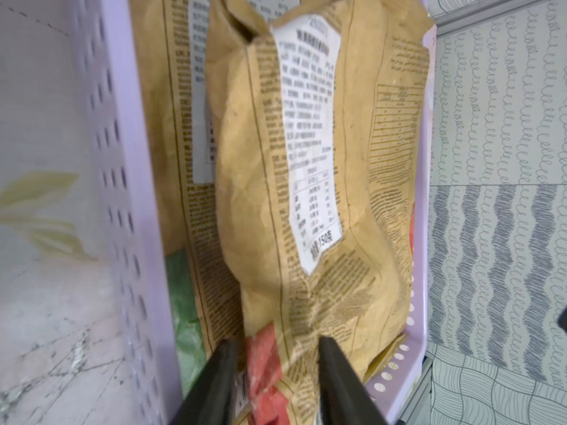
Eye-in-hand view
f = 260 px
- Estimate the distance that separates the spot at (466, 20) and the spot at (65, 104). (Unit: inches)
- About 29.2 inches
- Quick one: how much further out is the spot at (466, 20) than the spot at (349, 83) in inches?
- About 16.9 inches
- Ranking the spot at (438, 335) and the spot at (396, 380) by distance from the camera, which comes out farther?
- The spot at (438, 335)
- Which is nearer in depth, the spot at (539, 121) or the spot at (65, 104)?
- The spot at (65, 104)
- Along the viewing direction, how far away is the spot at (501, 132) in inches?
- About 21.3 inches
